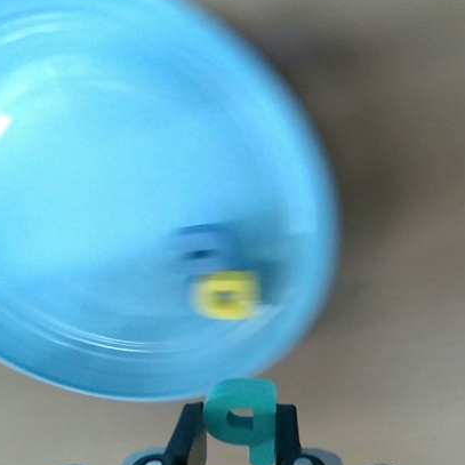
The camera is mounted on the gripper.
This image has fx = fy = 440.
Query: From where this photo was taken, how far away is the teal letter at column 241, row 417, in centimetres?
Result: 15.3 cm
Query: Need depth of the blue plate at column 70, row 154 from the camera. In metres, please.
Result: 0.186 m
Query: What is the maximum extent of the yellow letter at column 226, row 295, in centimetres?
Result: 3.3 cm
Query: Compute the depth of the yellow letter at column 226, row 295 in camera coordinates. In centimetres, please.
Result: 20.7 cm
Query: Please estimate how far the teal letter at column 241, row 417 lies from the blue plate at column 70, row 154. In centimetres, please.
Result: 12.8 cm
